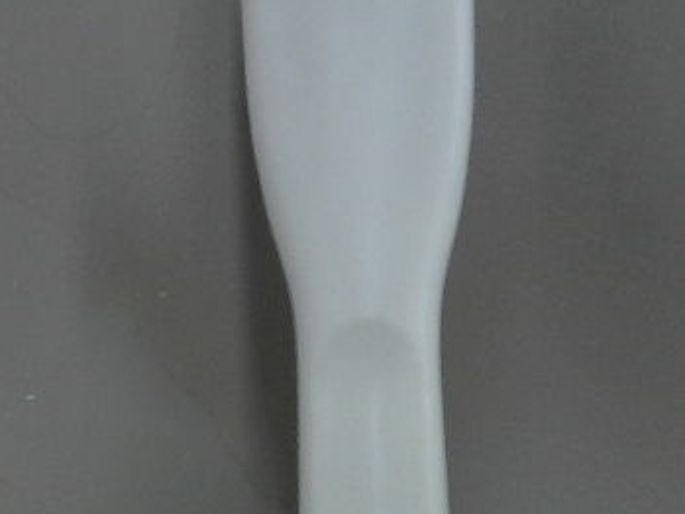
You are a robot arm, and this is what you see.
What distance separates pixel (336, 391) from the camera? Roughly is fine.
0.17 m
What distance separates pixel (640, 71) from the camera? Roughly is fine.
0.25 m
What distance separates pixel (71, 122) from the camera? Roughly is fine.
0.25 m
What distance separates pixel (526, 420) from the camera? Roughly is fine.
0.25 m
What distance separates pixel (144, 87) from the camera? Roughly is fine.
0.25 m
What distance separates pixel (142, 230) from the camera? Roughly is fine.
0.25 m
